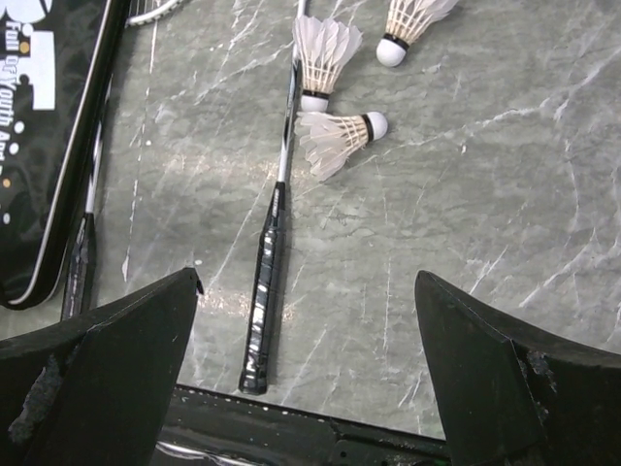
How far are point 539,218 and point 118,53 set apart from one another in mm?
472

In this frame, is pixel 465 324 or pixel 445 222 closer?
pixel 465 324

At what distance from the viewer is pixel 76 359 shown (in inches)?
3.01

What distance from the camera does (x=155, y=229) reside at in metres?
0.415

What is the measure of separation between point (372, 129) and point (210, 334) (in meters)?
0.266

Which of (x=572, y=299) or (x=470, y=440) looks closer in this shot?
(x=470, y=440)

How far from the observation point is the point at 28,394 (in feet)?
0.210

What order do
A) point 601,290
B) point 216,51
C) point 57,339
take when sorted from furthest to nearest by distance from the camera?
point 216,51
point 601,290
point 57,339

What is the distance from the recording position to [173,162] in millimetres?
412

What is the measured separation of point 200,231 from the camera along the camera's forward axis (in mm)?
406

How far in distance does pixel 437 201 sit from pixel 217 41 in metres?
0.283

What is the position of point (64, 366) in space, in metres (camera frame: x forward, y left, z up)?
(0.073, 0.049, -0.026)

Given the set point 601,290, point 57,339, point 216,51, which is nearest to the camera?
point 57,339

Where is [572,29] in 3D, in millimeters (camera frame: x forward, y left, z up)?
(347, -235, 185)

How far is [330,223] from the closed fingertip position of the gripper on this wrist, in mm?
236

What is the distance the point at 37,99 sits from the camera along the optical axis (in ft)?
1.356

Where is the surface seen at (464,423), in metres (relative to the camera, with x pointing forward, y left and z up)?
(0.098, -0.038, -0.050)

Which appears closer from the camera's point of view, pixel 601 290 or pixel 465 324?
pixel 465 324

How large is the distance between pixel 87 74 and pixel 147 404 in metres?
0.415

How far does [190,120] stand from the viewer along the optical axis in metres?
0.408

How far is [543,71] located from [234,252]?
34.7 centimetres

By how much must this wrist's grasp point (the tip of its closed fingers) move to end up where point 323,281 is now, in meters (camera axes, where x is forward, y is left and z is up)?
(0.235, -0.011, -0.032)

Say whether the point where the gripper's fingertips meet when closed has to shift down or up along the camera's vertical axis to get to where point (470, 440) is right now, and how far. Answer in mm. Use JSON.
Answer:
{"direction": "down", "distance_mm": 34}

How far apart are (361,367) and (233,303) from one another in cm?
14.6

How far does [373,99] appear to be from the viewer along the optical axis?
14.83 inches

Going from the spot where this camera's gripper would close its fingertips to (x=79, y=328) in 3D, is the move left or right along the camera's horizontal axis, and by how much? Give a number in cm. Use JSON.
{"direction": "left", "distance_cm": 5.0}

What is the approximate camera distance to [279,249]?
0.380 m
